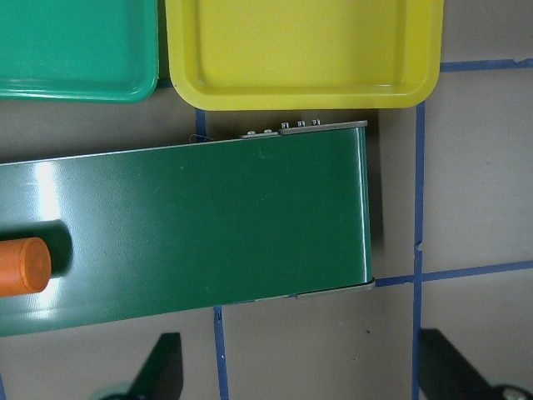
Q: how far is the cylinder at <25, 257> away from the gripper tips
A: It measures 25.1 cm.
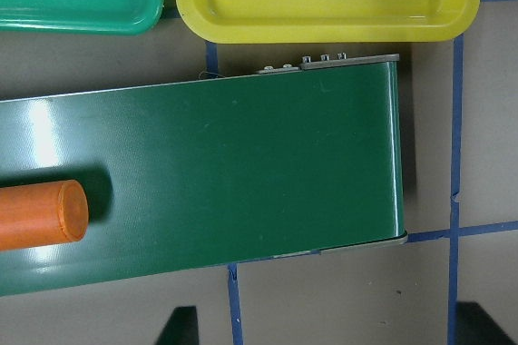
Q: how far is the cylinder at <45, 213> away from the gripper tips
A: It measures 22.9 cm.
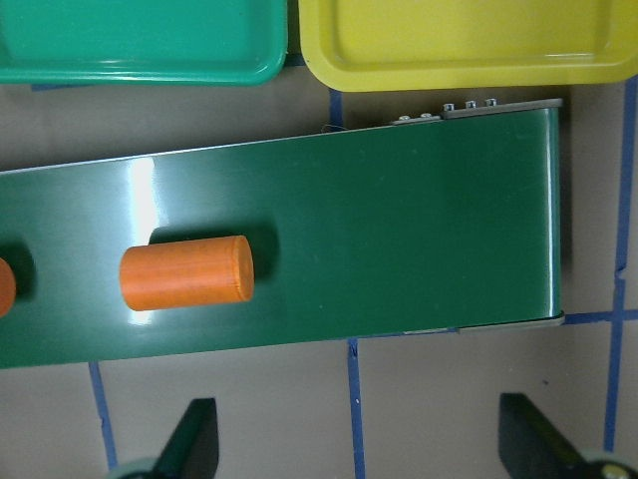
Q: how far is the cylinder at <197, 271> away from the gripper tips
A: It measures 17.8 cm.
